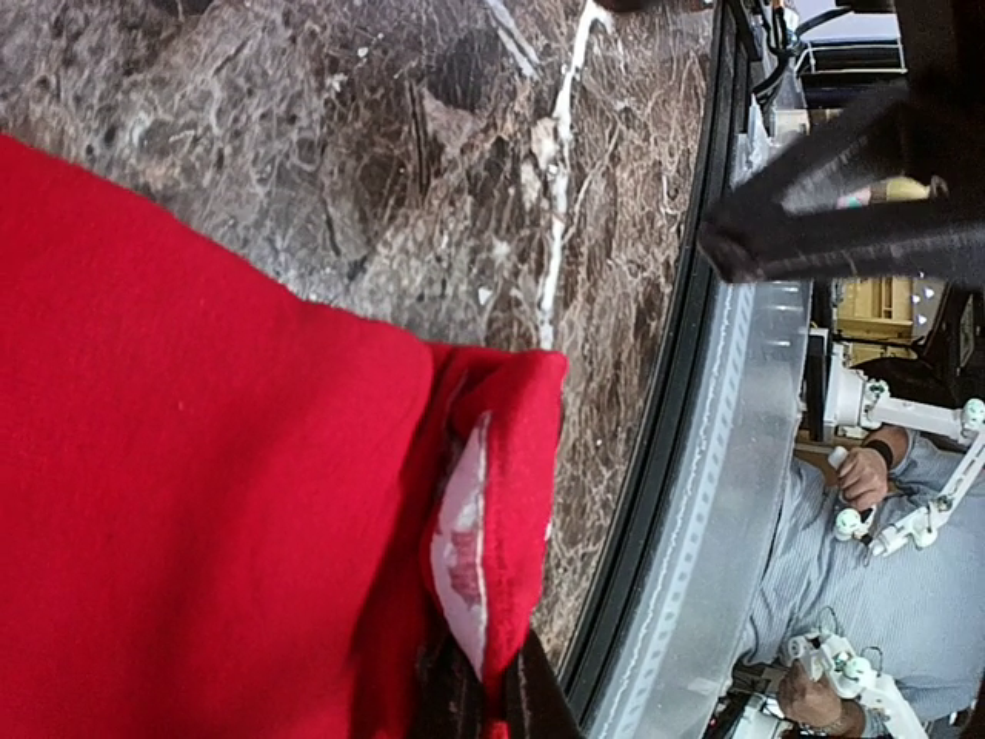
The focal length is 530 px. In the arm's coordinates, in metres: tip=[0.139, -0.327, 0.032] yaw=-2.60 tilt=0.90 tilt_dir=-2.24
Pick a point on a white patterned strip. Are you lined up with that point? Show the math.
White patterned strip: at (457, 562)
Where the gripper would land if lowered vertically: (442, 623)
Offset right in the image ≈ -0.009 m (measured in the arm's xy plane; from this camera angle, the point appears right of the landing spot)
Offset up in the image ≈ 0.023 m
Image right, in the arm's axes = (cos(yaw), sin(yaw)) = (cos(-2.60), sin(-2.60)) = (-0.857, -0.516)
Image up, in the arm's axes = (-sin(yaw), cos(yaw)) = (0.516, -0.857)
Move = offset right × image right + offset up × image up = -0.009 × (-0.857, -0.516) + 0.023 × (0.516, -0.857) = (0.020, -0.015) m
Target = tip + move = (0.139, -0.327) + (0.020, -0.015) = (0.159, -0.342) m
Distance to move = √(0.020² + (-0.015)²) = 0.025 m
Lined up (within 0.02 m)? 0.025 ≥ 0.02, so no
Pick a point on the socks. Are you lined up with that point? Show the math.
Socks: at (200, 462)
Where the gripper would land if lowered vertically: (442, 623)
Offset right in the image ≈ -0.043 m
Offset up in the image ≈ 0.045 m
Image right, in the arm's axes = (cos(yaw), sin(yaw)) = (cos(-2.60), sin(-2.60)) = (-0.857, -0.516)
Image up, in the arm's axes = (-sin(yaw), cos(yaw)) = (0.516, -0.857)
Move = offset right × image right + offset up × image up = -0.043 × (-0.857, -0.516) + 0.045 × (0.516, -0.857) = (0.060, -0.016) m
Target = tip + move = (0.139, -0.327) + (0.060, -0.016) = (0.199, -0.343) m
Distance to move = √(0.060² + (-0.016)²) = 0.062 m
Lined up (within 0.02 m)? 0.062 ≥ 0.02, so no
